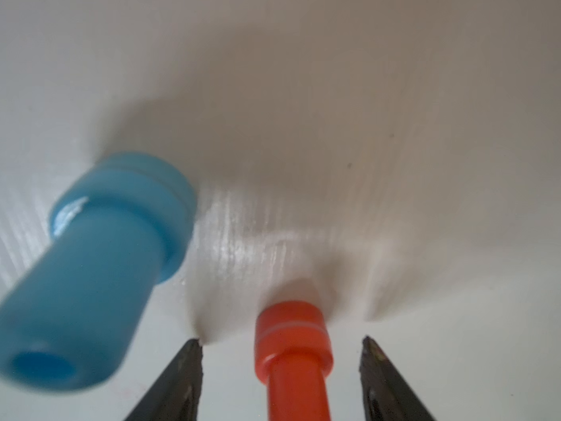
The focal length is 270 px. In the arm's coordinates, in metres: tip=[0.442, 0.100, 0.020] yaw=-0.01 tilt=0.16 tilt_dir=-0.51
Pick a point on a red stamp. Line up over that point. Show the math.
Red stamp: pixel (290, 335)
Spot straight below the gripper: (278, 336)
Error right in the picture ≈ 0.002 m
Error up in the picture ≈ 0.019 m
Picture right, in the arm's axes = (cos(yaw), sin(yaw)) = (cos(-0.01), sin(-0.01)) = (1.000, -0.010)
Picture up, in the arm's axes = (-sin(yaw), cos(yaw)) = (0.010, 1.000)
Move = error right × picture right + error up × picture up = 0.002 × (1.000, -0.010) + 0.019 × (0.010, 1.000) = (0.002, 0.019) m
Target = tip + move = (0.442, 0.100) + (0.002, 0.019) = (0.444, 0.119) m
Distance to move = √(0.002² + 0.019²) = 0.019 m
Lined up before the move (within 0.02 m)? 0.019 < 0.02, so yes
